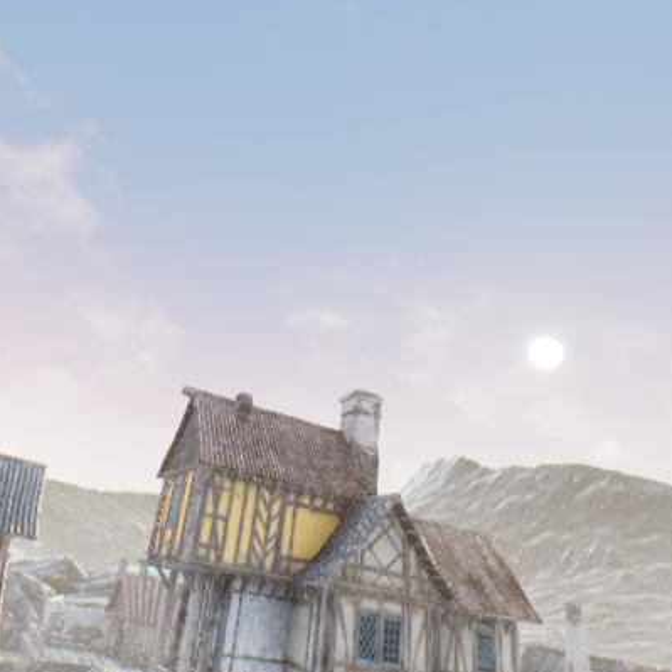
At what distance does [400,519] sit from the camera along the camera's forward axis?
749 inches

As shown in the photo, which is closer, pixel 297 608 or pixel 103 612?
pixel 297 608

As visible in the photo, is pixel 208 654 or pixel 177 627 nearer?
pixel 208 654

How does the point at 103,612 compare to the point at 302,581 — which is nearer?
the point at 302,581

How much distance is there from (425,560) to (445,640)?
334cm

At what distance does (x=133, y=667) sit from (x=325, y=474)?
1230 inches

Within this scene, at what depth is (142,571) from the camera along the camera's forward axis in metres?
16.5

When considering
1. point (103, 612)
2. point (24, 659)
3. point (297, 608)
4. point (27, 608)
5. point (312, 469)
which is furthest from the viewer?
point (27, 608)

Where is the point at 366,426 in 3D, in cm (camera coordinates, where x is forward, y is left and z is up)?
(2361, -108, -397)

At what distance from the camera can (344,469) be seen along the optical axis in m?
21.6

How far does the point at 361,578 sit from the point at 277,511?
3.41 m

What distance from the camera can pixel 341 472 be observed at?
21323 mm

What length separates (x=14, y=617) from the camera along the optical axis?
4781 centimetres

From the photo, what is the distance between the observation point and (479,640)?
2050 cm

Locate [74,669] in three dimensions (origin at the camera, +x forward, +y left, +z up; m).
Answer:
(37.49, 18.86, -24.00)

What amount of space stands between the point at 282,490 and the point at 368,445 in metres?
5.37

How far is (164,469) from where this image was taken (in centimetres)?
2112

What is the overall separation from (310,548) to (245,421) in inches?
199

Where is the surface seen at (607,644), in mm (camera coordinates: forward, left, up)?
(75359, -33215, -39039)

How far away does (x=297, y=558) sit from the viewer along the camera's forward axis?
1869 centimetres

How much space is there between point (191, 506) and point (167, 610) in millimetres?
4711

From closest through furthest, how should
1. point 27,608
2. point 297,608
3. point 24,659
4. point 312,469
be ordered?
1. point 297,608
2. point 312,469
3. point 24,659
4. point 27,608

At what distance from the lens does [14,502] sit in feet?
67.9
